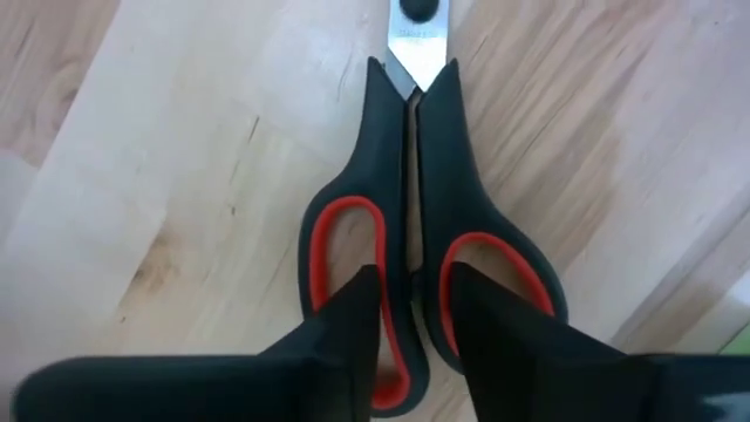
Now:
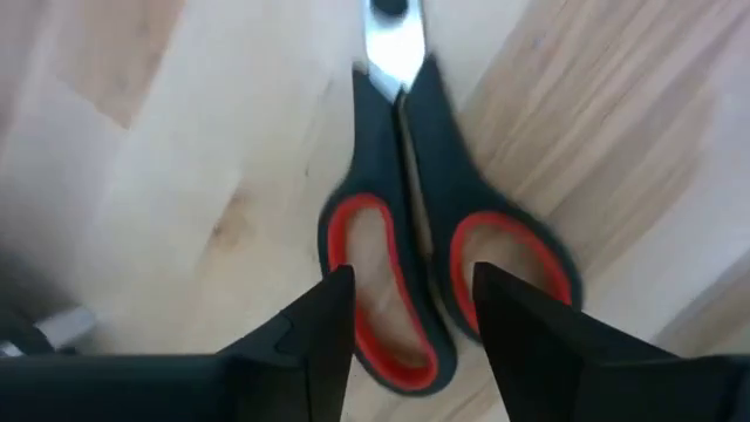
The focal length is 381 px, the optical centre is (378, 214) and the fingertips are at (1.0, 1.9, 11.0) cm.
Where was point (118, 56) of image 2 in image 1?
[28, 90]
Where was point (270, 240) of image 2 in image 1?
[195, 283]
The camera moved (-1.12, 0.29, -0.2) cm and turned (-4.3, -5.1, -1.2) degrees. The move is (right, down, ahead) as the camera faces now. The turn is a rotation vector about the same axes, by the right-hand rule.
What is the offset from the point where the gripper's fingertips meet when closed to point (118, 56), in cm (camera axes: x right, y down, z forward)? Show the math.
Same point in image 1: (28, 90)
Lens distortion: small
Corrected for the turn = (28, 90) rotated by (4.3, 5.1, 1.2) degrees = (80, 61)
Disparity in x = 80 - 118 = -38 px
Pixels from centre = 80 - 378 = -298 px
Depth = (focal length * move right - pixels from centre * move ahead) / disparity = (381 * (-1.12) - (-298) * (-0.2)) / (-38) = (-426.72 - 59.6) / (-38) = -486.32 / (-38) = 12.8 cm
Right of the camera: about -8.9 cm
Down from the camera: about -5.4 cm
From the fingertips = (right, down, depth) - fingertips = (-8.9, -5.4, 12.8) - (1.0, 1.9, 11.0) = (-9.9, -7.3, 1.8) cm
Between the fingers? no
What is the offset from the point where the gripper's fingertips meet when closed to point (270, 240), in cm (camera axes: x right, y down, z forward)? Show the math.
Same point in image 1: (195, 283)
Lens distortion: small
Corrected for the turn = (195, 283) rotated by (4.3, 5.1, 1.2) degrees = (236, 248)
Disparity in x = 236 - 270 = -34 px
Pixels from centre = 236 - 378 = -142 px
Depth = (focal length * move right - pixels from centre * move ahead) / disparity = (381 * (-1.12) - (-142) * (-0.2)) / (-34) = (-426.72 - 28.4) / (-34) = -455.12 / (-34) = 13.4 cm
Right of the camera = (x - centre x) * depth / focal length = (270 - 378) * 13.4 / 381 = -3.8 cm
Down from the camera = (y - centre y) * depth / focal length = (240 - 214) * 13.4 / 381 = 0.9 cm
From the fingertips = (right, down, depth) - fingertips = (-3.8, 0.9, 13.4) - (1.0, 1.9, 11.0) = (-4.8, -1.0, 2.4) cm
Between the fingers? no
